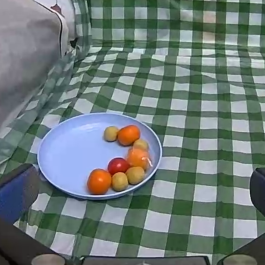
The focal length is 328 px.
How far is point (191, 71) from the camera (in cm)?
76.1
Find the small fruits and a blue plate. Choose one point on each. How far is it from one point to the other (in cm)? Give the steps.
Small fruits: at (121, 163), depth ≈ 48.3 cm
Blue plate: at (69, 153), depth ≈ 52.9 cm
Offset in the image plane ≈ 9.0 cm
Depth offset = 52.9 - 48.3 = 4.6 cm
Distance = √(offset in the image plane² + depth offset²) = √(9.0² + 4.6²) = 10.1 cm
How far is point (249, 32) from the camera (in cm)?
83.0
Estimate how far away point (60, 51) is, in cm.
80.5
